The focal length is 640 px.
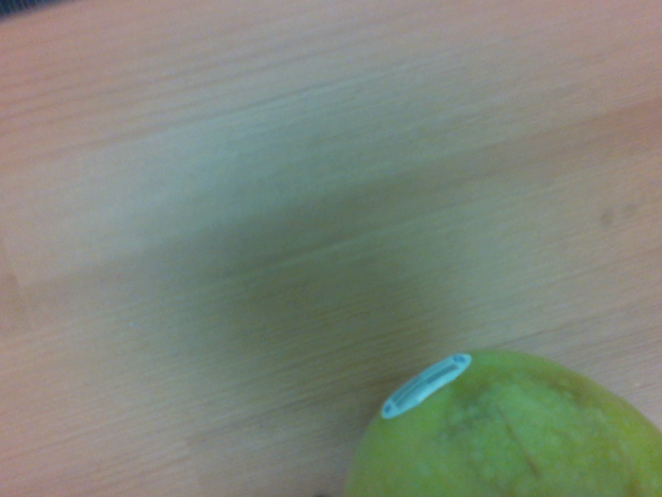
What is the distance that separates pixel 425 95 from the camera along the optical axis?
18.1 cm

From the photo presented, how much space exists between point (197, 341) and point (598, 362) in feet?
0.40

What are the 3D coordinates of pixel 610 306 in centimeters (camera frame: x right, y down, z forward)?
(8.5, 1.8, 19.6)

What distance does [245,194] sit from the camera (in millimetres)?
183

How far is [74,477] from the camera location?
0.19 meters

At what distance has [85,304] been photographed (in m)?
0.19

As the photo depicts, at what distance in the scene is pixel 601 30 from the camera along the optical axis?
0.18 metres

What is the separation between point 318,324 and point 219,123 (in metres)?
0.06

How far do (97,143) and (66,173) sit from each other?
0.48 inches

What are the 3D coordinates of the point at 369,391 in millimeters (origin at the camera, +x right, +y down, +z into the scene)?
(11, 42, 191)

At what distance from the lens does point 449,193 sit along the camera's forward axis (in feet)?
0.61

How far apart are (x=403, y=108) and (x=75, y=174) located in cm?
9.3

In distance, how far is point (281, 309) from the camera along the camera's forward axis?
0.621 feet

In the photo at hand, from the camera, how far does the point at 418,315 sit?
0.19 meters

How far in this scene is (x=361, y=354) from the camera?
0.19 m

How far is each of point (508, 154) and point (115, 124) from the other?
111 mm

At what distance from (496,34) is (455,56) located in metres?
0.01

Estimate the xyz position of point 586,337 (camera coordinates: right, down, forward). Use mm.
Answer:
(78, 27, 197)
